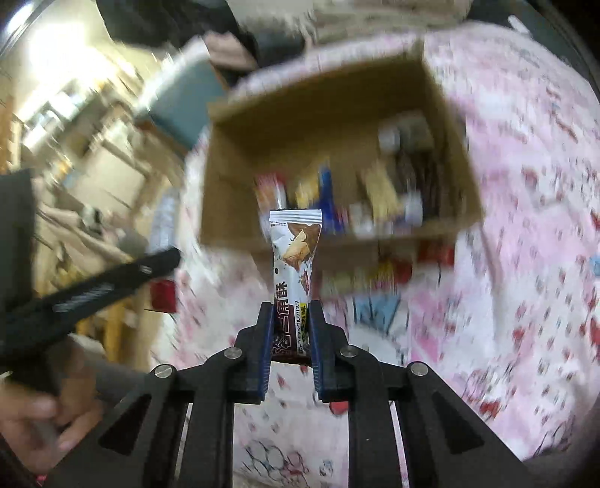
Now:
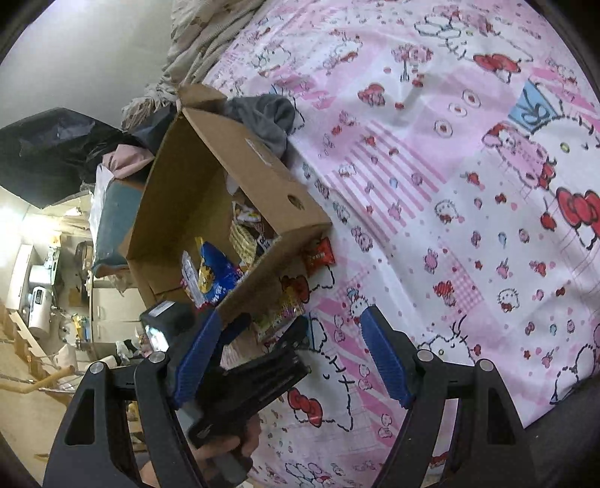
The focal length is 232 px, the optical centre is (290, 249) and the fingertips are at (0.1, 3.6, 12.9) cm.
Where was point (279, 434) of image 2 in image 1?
[271, 406]
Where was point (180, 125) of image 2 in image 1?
[406, 69]
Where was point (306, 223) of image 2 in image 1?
[460, 224]
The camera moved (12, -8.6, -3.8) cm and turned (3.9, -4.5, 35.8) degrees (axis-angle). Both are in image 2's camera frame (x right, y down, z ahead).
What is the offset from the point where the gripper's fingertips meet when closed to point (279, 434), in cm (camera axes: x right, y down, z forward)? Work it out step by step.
In image 1: (271, 406)
Lens distortion: too large to triangulate
Estimated depth ≈ 23.9 cm
Right of the camera ≈ -1.5 cm
Down from the camera ≈ 25.0 cm
From the fingertips = (right, down, depth) − fingertips = (-1.5, 25.0, 23.9) − (0.1, 3.6, 12.9) = (-1.6, 21.4, 11.0) cm
Would the fingertips close on that exact spot? no
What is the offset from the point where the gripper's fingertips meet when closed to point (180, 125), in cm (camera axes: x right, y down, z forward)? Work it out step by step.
In image 1: (406, 69)
Lens distortion: too large to triangulate
Estimated depth ≈ 20.7 cm
Right of the camera ≈ -12.1 cm
Down from the camera ≈ -13.6 cm
From the fingertips = (right, down, depth) − fingertips = (-12.1, -13.6, 20.7) − (0.1, 3.6, 12.9) = (-12.2, -17.2, 7.8) cm
Would the fingertips close on that exact spot? no
